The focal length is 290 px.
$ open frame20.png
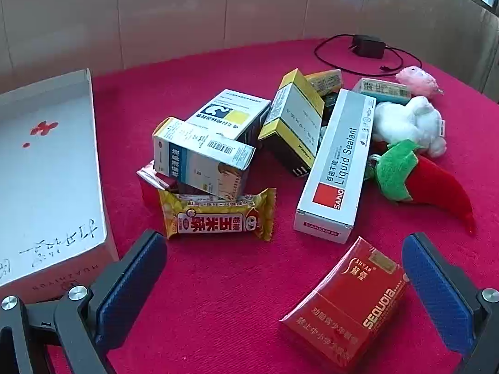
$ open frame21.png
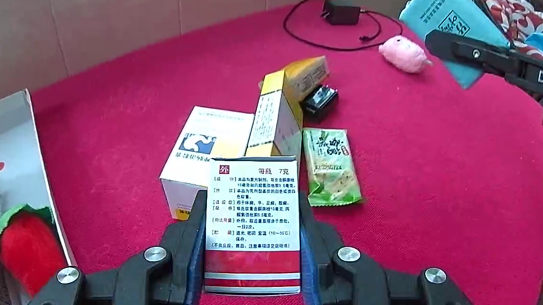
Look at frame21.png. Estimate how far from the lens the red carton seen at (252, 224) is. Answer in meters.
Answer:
The camera is 0.095 metres from the red carton seen at (252, 224).
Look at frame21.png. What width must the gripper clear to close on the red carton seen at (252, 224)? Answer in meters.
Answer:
It's about 0.032 metres across.
